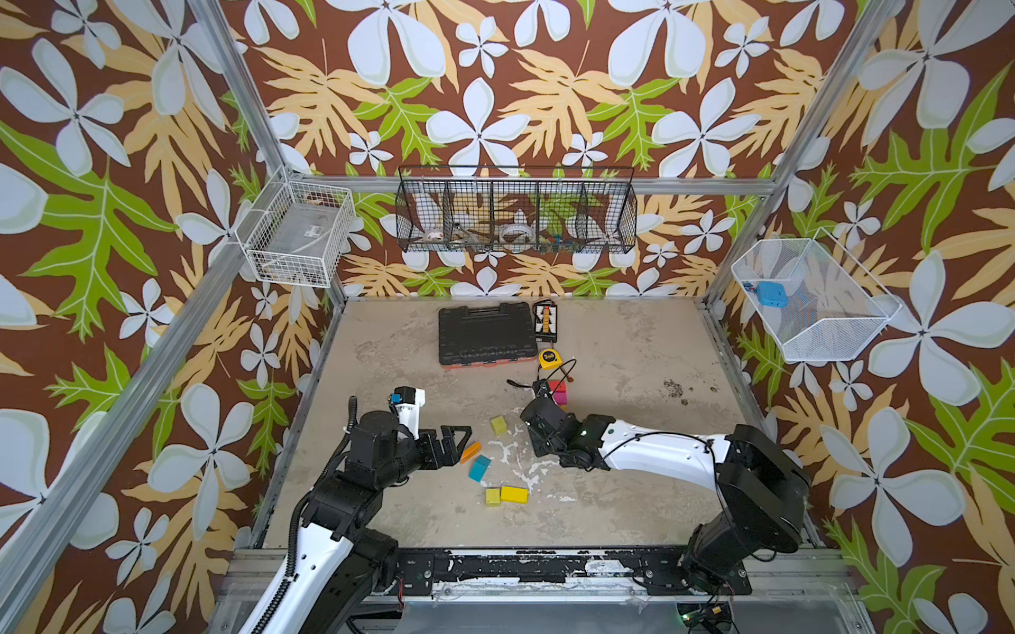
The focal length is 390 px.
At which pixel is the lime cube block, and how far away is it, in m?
(499, 424), 0.936 m
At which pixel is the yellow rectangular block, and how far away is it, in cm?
(518, 495), 84.4 cm
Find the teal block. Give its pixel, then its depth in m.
(480, 466), 0.871 m
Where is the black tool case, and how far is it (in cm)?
(503, 335), 109.2 cm
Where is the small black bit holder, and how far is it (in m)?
(545, 311), 1.168 m
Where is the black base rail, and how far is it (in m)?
(652, 571), 0.756 m
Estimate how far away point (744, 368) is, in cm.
111.5
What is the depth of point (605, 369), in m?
1.061
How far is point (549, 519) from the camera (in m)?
0.823
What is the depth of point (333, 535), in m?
0.493
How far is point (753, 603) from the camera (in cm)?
72.8
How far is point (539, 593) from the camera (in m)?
0.745
